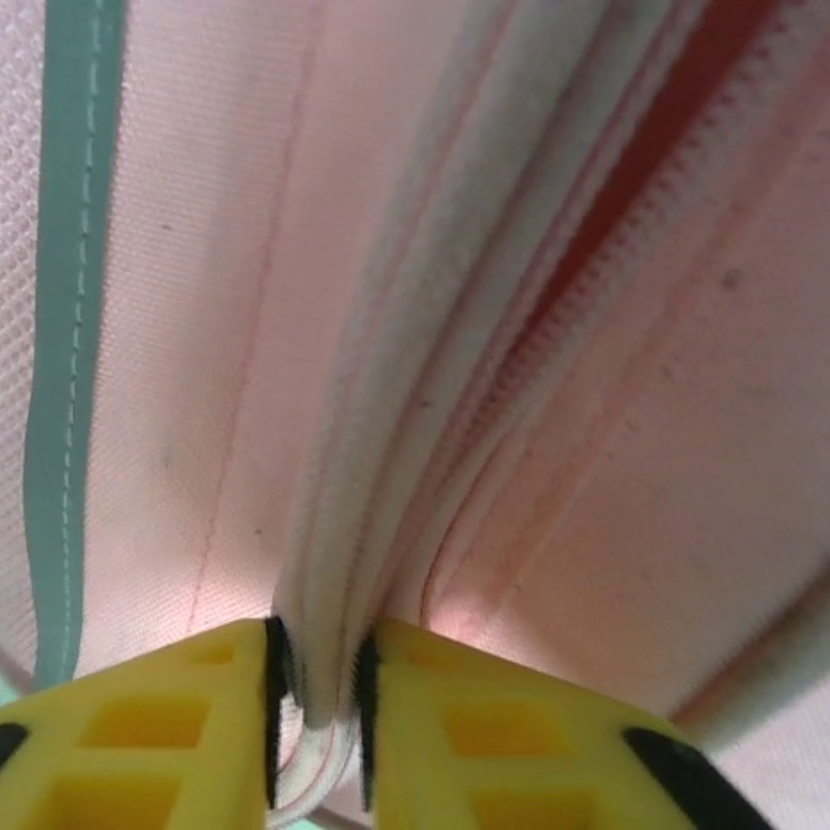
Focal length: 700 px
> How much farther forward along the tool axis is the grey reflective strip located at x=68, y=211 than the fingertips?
Around 0.036 m
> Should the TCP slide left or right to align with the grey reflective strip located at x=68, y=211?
Left
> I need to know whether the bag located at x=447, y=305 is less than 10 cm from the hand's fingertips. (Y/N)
Y
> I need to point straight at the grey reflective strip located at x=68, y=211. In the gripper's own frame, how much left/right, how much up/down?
Left: 0.038 m and up: 0.051 m
